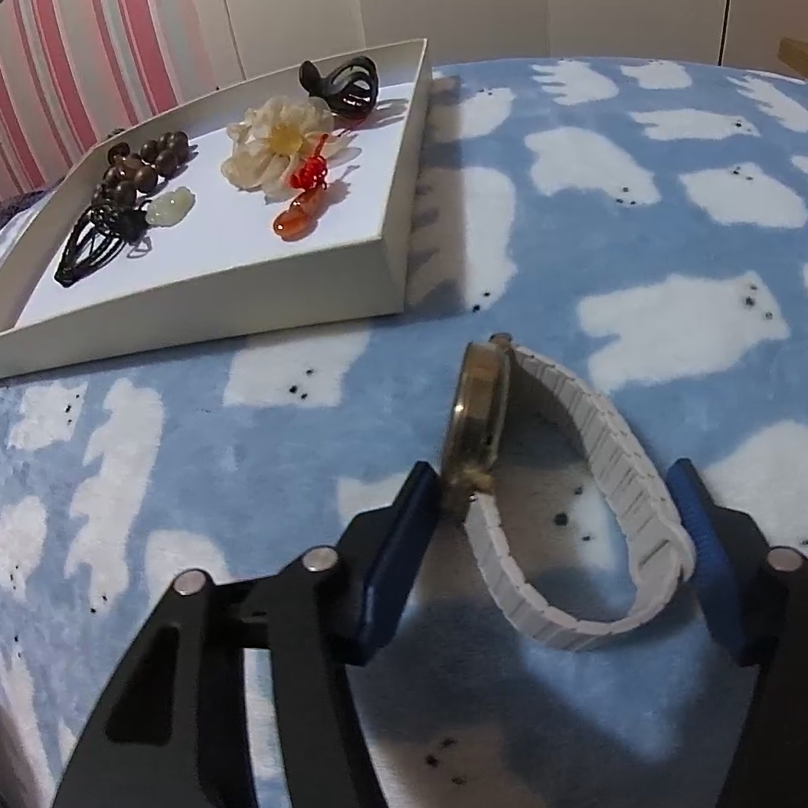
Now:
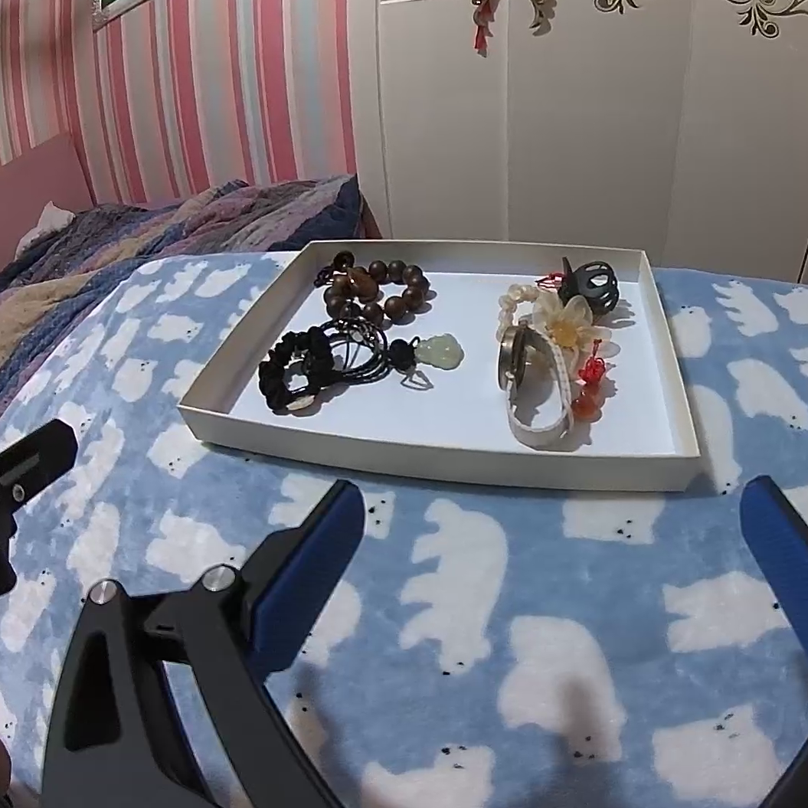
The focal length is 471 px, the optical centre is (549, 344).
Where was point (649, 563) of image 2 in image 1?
[317, 438]
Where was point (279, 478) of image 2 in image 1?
[21, 397]
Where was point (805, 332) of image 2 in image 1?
[659, 97]
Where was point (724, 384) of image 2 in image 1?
[513, 159]
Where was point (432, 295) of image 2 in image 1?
[192, 156]
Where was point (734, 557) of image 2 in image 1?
hidden
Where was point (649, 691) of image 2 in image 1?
hidden
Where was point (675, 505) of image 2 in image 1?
[386, 337]
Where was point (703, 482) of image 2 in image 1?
[445, 295]
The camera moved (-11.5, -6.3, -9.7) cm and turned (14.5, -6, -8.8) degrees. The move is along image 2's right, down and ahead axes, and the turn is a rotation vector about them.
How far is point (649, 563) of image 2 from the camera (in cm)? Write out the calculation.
In image 1: (317, 438)
Lens distortion: too large to triangulate
Depth ≈ 22.4 cm
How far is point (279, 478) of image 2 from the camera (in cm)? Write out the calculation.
In image 1: (21, 397)
Lens distortion: too large to triangulate
Depth ≈ 24.9 cm
